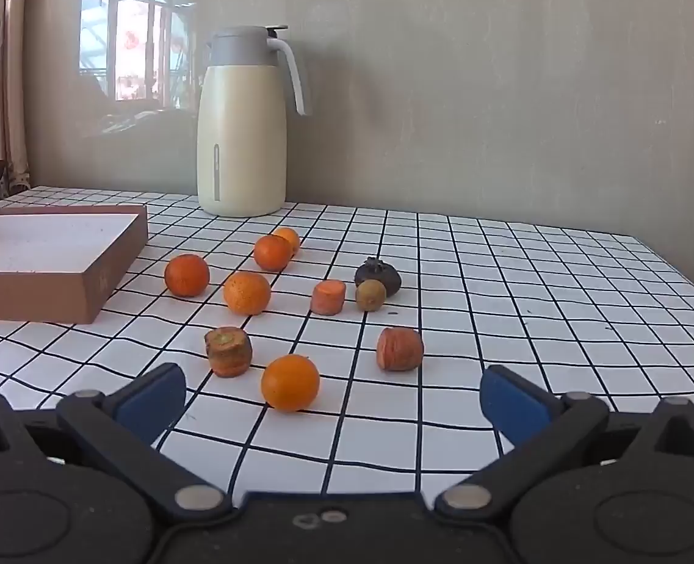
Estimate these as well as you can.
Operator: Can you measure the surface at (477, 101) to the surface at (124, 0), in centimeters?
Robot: 66.7
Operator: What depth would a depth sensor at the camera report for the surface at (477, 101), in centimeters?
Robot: 65.9
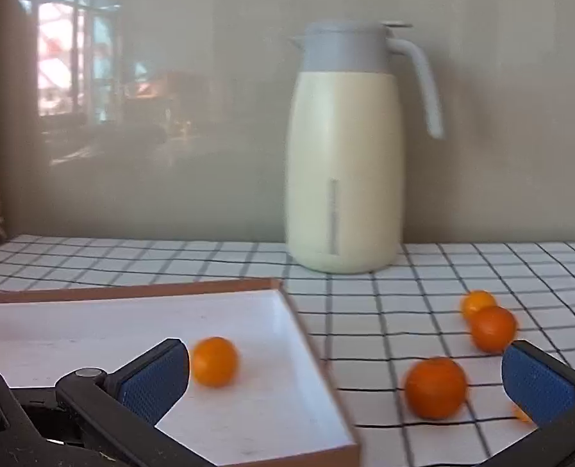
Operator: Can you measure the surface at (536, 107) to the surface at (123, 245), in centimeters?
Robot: 59.8
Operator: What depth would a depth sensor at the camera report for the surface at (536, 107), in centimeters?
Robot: 58.3
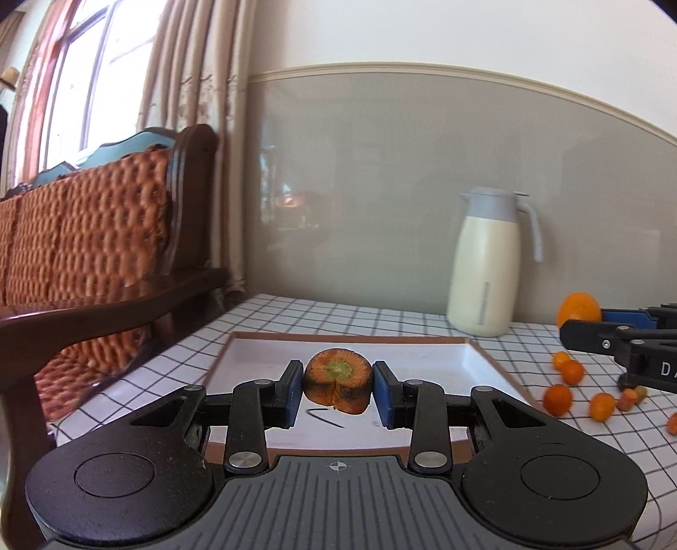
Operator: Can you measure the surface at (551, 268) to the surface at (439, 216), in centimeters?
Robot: 29.6
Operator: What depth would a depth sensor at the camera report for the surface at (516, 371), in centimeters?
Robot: 41.9
